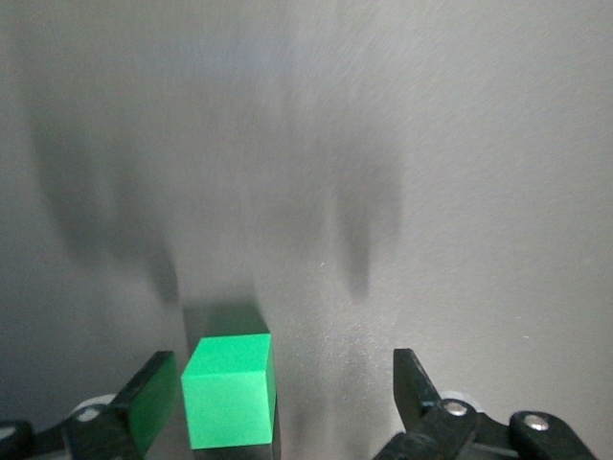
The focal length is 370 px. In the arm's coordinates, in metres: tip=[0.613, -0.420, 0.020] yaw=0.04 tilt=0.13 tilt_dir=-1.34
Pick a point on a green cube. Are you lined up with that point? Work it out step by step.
Green cube: at (231, 390)
Going straight down, the gripper lands at: (287, 347)
Error right in the picture ≈ -0.020 m
Error up in the picture ≈ 0.006 m, ignoring height (the point only appears below the landing spot because of the viewpoint)
Picture right, in the arm's axes = (cos(yaw), sin(yaw)) = (cos(0.04), sin(0.04)) = (0.999, 0.040)
Picture up, in the arm's axes = (-sin(yaw), cos(yaw)) = (-0.040, 0.999)
Move = error right × picture right + error up × picture up = -0.020 × (0.999, 0.040) + 0.006 × (-0.040, 0.999) = (-0.020, 0.005) m
Goal = tip + move = (0.613, -0.420) + (-0.020, 0.005) = (0.593, -0.415) m
Distance to move = √((-0.020)² + 0.005²) = 0.021 m
Lined up (within 0.02 m)? 0.021 ≥ 0.02, so no
